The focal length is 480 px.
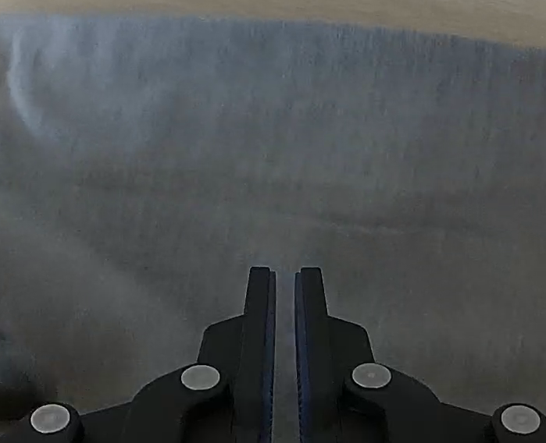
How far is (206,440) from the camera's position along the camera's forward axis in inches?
2.83

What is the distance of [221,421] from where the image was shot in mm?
76

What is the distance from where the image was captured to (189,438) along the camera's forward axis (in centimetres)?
7.1

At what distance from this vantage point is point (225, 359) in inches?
3.58

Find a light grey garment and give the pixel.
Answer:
(353, 169)

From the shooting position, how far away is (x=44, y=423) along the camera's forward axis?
6.7 centimetres

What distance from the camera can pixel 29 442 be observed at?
63 millimetres

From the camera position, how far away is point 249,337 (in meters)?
0.10

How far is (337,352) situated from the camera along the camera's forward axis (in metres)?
0.09
